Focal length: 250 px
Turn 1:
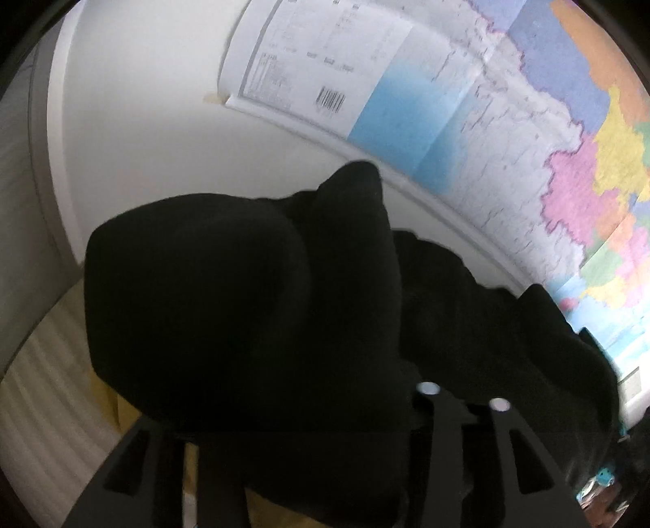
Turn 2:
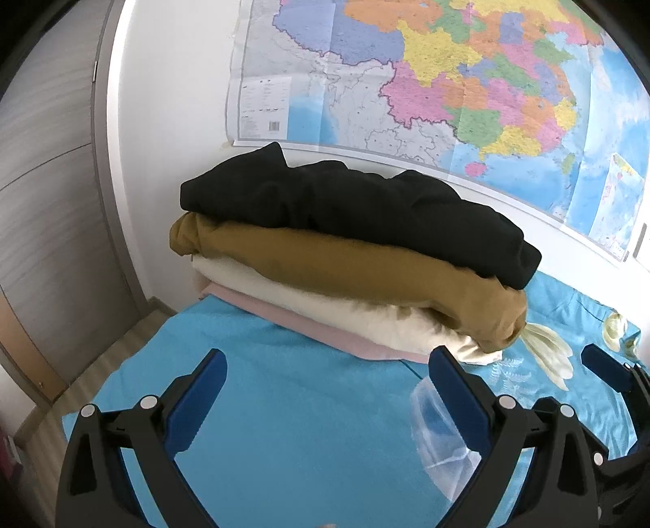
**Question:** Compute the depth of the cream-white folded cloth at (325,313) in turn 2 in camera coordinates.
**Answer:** 23.4 cm

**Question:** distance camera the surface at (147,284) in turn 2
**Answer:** 124.2 cm

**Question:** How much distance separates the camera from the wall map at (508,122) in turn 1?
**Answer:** 18.7 cm

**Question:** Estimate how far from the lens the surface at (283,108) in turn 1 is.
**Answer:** 26.6 cm

